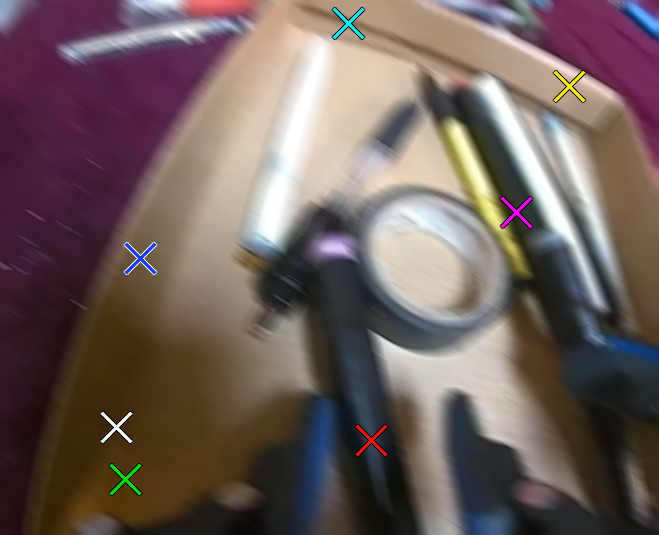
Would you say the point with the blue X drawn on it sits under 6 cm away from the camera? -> no
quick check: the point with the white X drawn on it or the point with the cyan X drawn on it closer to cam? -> the point with the white X drawn on it
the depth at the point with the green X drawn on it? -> 11.7 cm
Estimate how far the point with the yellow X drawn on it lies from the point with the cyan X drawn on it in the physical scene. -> 13.1 cm
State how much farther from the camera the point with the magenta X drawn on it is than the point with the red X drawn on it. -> 6.7 cm
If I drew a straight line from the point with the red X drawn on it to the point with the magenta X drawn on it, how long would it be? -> 12.0 cm
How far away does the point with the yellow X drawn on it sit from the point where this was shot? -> 23.0 cm
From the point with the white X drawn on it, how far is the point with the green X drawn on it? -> 1.5 cm
